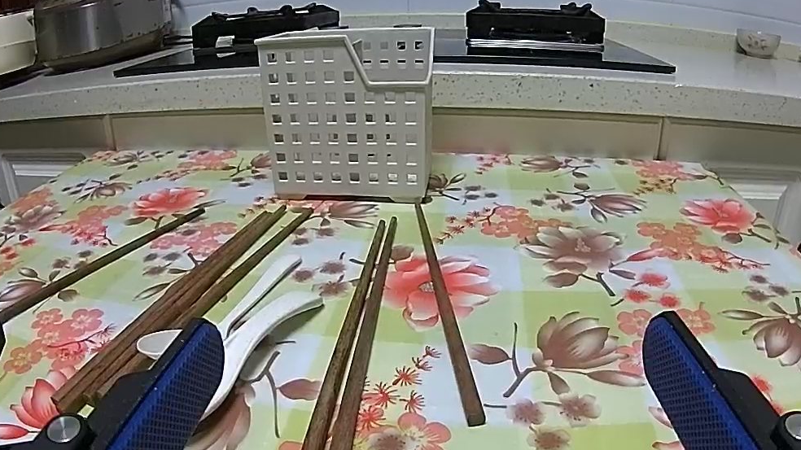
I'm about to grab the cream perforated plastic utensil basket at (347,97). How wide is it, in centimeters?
15 centimeters
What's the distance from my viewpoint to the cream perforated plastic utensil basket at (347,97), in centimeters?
41 centimeters
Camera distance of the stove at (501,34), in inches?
29 inches
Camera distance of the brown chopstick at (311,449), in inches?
8 inches
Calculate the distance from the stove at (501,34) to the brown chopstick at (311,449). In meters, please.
0.65 meters
